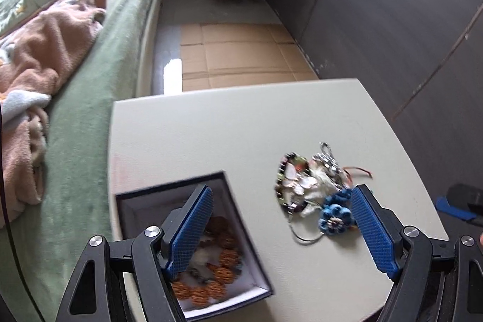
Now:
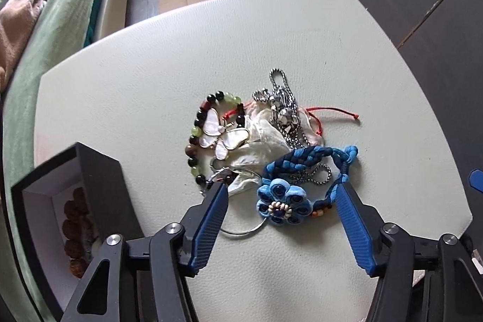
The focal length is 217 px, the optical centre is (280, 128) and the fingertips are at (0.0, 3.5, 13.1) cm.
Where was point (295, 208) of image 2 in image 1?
[345, 221]
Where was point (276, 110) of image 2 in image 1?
[328, 167]
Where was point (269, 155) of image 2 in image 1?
[327, 193]
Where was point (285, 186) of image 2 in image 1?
[340, 208]
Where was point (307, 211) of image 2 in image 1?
[350, 224]
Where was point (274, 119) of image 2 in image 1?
[327, 172]
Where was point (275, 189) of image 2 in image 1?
[334, 210]
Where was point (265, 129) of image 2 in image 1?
[325, 177]
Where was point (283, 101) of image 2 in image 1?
[331, 162]
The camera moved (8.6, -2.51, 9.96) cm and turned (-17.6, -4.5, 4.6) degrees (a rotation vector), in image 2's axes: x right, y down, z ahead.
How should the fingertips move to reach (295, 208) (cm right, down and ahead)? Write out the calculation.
In image 1: (345, 221)
Lens distortion: too large to triangulate
Depth ≈ 13.6 cm
Right of the camera ≈ 1.0 cm
Down from the camera ≈ 5.2 cm
Offset = (right, down, depth) − fingertips = (1.0, 5.2, 13.6) − (0.0, 3.5, 13.1) = (1.0, 1.7, 0.5) cm
Between the fingers? maybe
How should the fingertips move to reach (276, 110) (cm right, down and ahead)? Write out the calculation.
In image 1: (328, 167)
Lens distortion: small
Without the rotation = (328, 167) rotated by (17.6, 4.5, -4.6) degrees = (346, 95)
Shift in x = 346 − 276 = 70 px
Pixels from centre = 346 − 280 = 66 px
Depth = (focal length × move right − pixels from centre × move ahead) ÷ shift = (217 × 8.6 − 66 × 9.96) ÷ 70 = (1866.2 − 657.36) ÷ 70 = 1208.84 ÷ 70 = 17.3 cm
Right of the camera = (x − centre x) × depth ÷ focal length = (276 − 280) × 17.3 ÷ 217 = -0.3 cm
Down from the camera = (y − centre y) × depth ÷ focal length = (110 − 128) × 17.3 ÷ 217 = -1.4 cm
Offset = (right, down, depth) − fingertips = (-0.3, -1.4, 17.3) − (0.0, 3.5, 13.1) = (-0.3, -4.9, 4.2) cm
Between the fingers? no
